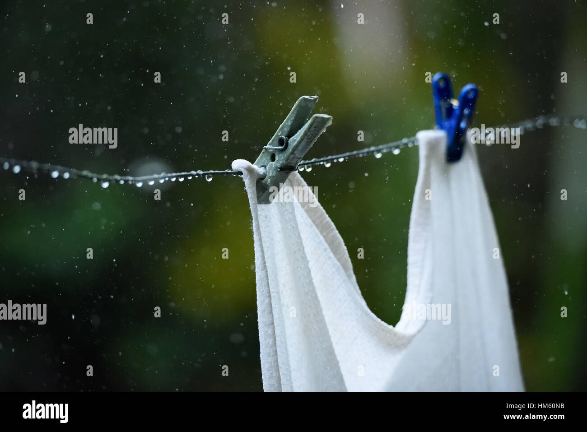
Size-wise, of the blue plastic clothespin seen at [453, 112] and the grey wooden clothespin seen at [289, 144], the bigger one is the grey wooden clothespin.
The grey wooden clothespin seen at [289, 144] and the white towel seen at [436, 281] are 14 centimeters apart.
